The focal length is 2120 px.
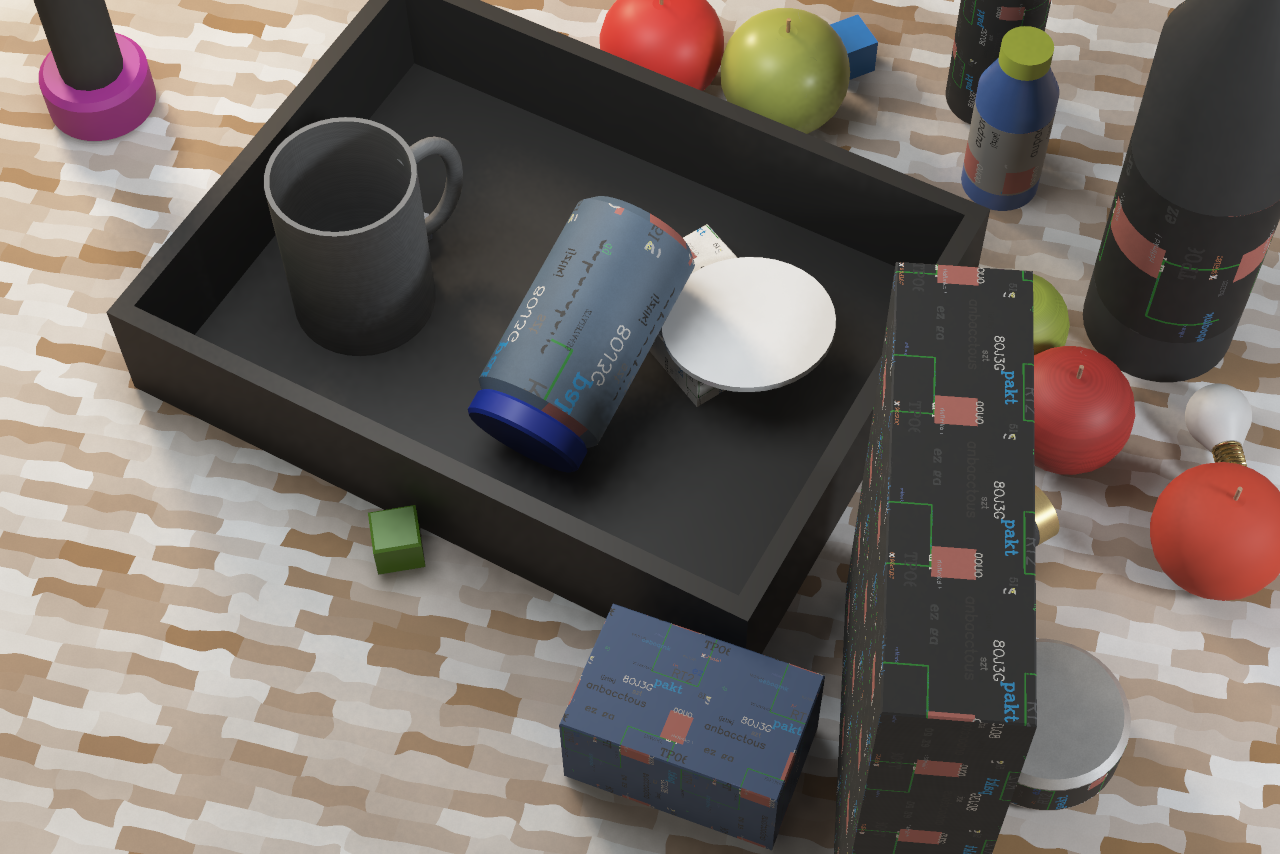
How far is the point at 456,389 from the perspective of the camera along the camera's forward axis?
1232 mm

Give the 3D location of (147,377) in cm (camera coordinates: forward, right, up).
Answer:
(121.7, -28.3, 2.8)

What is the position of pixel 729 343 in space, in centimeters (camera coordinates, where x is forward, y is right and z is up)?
(120.0, 5.1, 4.7)

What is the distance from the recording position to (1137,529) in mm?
1181

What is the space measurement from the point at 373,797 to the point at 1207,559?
452 millimetres

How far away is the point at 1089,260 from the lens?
1281mm

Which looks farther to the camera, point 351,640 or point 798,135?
point 798,135

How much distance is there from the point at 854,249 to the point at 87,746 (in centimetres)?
53.0

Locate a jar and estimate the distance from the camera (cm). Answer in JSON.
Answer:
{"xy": [582, 332], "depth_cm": 114.9}

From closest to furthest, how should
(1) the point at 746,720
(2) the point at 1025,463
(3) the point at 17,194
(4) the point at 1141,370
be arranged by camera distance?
(2) the point at 1025,463 → (1) the point at 746,720 → (4) the point at 1141,370 → (3) the point at 17,194

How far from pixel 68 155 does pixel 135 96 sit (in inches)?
2.29

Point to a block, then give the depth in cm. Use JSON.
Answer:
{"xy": [396, 539], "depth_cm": 115.1}

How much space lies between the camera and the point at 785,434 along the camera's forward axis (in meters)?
1.213

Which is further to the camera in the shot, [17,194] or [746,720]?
[17,194]

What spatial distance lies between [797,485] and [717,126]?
225 mm

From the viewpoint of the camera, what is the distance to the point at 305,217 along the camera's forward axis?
4.071 feet

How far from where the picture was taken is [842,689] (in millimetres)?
1115

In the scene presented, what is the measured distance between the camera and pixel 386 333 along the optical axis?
123.2cm

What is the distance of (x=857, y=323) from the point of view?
4.114ft
